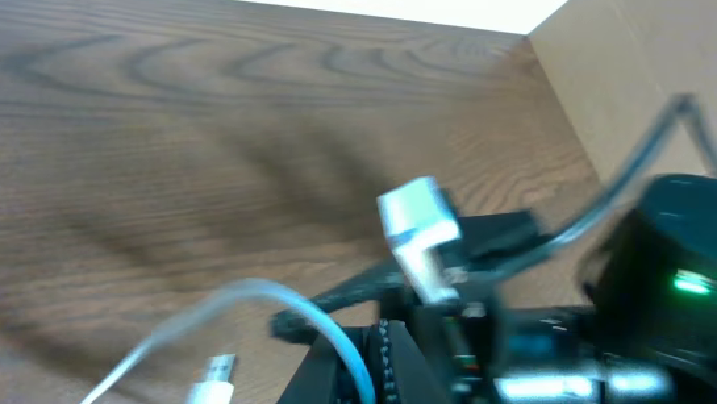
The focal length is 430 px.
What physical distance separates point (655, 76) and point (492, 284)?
2.626 feet

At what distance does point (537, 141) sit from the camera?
78.1 cm

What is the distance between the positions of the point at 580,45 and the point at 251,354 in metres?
0.836

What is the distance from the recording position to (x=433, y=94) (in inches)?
26.39

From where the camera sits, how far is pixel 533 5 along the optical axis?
821mm

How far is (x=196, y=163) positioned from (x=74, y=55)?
15.0 cm

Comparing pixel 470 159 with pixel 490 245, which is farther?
pixel 470 159

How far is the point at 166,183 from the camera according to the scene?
0.407 meters

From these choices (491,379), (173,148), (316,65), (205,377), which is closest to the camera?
(491,379)

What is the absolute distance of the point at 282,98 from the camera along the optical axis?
0.514 metres

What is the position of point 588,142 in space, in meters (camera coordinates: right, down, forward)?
(0.470, -0.121, 0.859)

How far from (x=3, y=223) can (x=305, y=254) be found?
10.04 inches

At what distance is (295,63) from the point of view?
54.5cm

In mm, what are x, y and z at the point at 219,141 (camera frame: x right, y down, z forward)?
(-147, -64, 451)

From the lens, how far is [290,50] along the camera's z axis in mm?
547

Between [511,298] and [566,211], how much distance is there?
0.804ft

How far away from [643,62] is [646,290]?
2.534ft

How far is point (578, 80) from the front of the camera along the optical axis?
85.5 cm

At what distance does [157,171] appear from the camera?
1.333ft

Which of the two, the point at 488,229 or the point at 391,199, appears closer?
the point at 488,229

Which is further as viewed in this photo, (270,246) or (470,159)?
(470,159)

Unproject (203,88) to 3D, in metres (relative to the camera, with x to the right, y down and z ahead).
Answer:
(-0.168, -0.123, 0.463)

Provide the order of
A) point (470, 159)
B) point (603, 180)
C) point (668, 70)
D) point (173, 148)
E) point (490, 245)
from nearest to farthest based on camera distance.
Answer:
point (490, 245) < point (173, 148) < point (470, 159) < point (668, 70) < point (603, 180)
